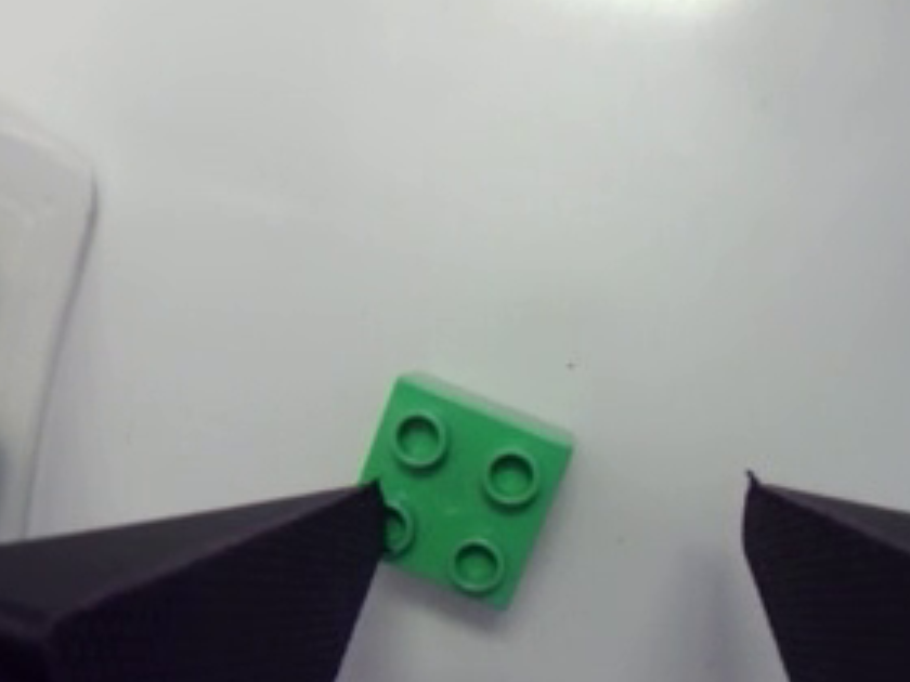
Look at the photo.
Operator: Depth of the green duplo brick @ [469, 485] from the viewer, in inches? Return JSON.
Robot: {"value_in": 4.7}
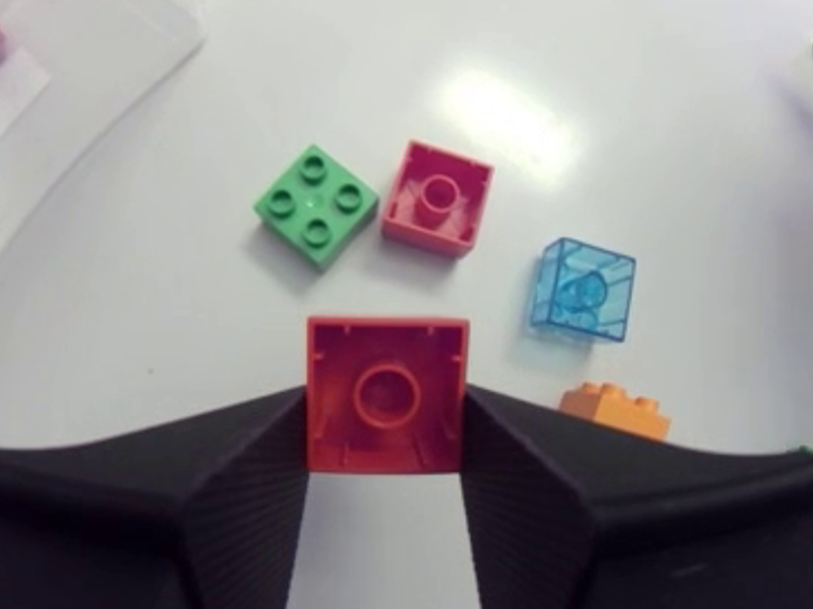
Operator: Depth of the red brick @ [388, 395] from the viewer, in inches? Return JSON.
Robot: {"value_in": 4.2}
